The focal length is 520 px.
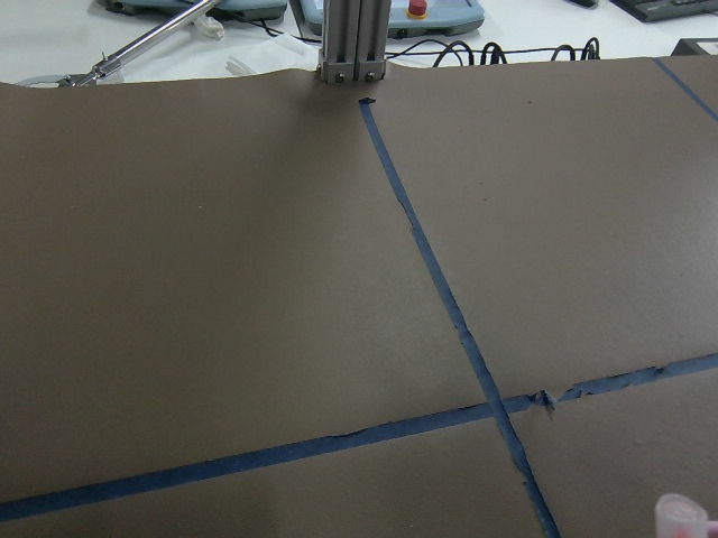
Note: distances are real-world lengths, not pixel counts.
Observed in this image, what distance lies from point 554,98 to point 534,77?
1.62 inches

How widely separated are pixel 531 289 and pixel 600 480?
0.14 metres

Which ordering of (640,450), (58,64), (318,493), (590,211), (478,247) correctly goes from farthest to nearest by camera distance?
(58,64), (590,211), (478,247), (640,450), (318,493)

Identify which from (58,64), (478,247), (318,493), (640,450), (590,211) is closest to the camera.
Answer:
(318,493)

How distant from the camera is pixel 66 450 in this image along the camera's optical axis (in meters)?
0.30

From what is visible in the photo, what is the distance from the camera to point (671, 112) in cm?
58.1

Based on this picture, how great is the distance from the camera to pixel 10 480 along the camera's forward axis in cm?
28.4

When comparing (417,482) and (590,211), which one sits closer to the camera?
(417,482)

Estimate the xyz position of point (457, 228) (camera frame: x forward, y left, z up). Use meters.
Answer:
(0.437, -0.082, 0.037)

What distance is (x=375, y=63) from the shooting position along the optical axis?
1.764 ft

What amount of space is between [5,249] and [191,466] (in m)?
0.22

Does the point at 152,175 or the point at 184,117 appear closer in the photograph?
the point at 152,175

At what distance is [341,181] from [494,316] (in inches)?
7.00

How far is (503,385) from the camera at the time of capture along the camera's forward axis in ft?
1.15

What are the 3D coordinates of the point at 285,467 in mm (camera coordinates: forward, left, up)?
(302, 43, -114)

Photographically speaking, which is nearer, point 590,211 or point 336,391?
point 336,391

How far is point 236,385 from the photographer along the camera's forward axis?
13.06 inches

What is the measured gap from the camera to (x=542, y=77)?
60.1 cm

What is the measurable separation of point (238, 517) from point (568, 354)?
0.24 metres

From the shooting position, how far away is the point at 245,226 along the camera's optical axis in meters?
0.42

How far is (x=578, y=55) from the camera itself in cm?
72.8

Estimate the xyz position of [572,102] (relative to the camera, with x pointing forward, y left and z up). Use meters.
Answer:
(0.573, -0.234, 0.187)

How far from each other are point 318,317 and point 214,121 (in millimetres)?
241
